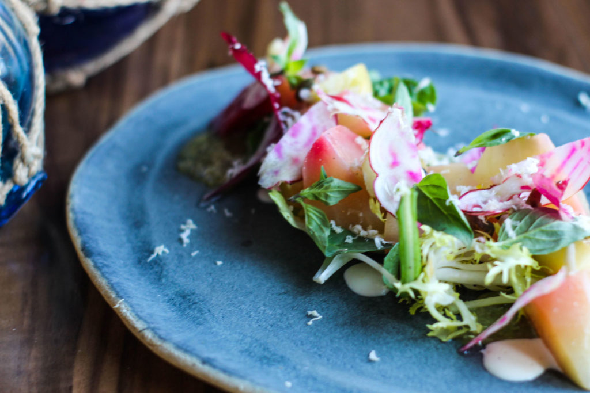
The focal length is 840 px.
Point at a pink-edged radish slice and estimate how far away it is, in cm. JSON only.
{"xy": [393, 159], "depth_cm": 31.2}
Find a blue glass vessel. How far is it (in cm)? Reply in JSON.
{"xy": [88, 31], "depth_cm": 42.7}
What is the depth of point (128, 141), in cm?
41.4
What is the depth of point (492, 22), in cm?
56.7
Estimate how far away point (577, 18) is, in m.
0.57
